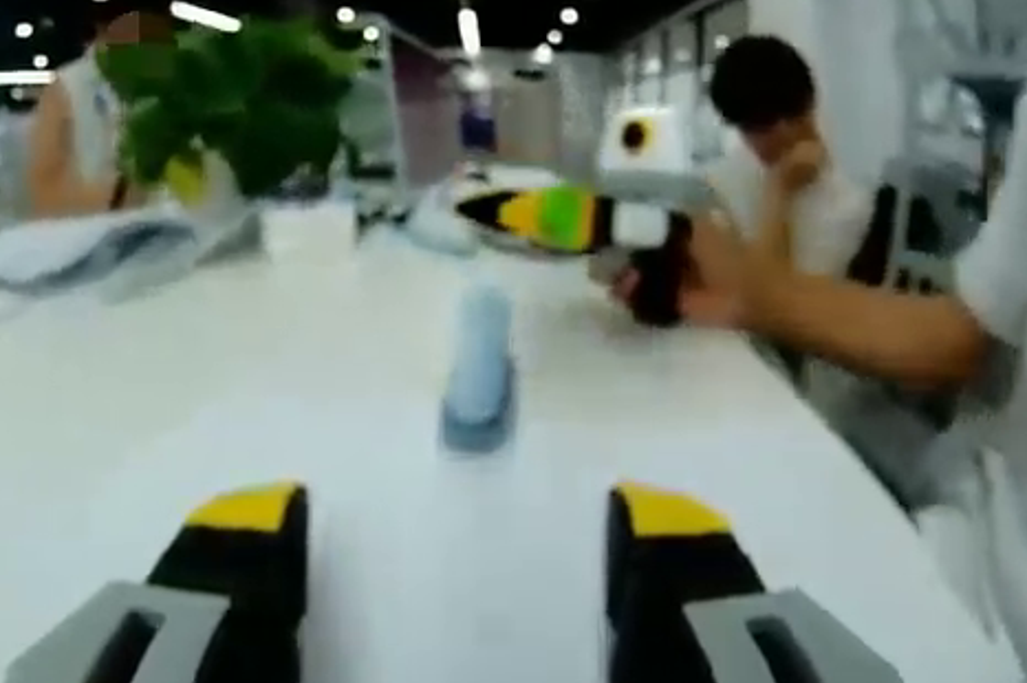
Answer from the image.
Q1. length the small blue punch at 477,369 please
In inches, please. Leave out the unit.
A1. 2.7

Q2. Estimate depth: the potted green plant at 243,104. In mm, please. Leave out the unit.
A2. 377

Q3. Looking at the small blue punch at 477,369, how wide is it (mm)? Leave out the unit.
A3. 24

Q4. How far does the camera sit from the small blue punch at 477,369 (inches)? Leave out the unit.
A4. 6.8

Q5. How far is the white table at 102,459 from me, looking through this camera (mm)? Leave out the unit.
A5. 146

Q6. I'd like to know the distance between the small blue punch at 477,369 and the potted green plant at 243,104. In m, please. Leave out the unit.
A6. 0.352

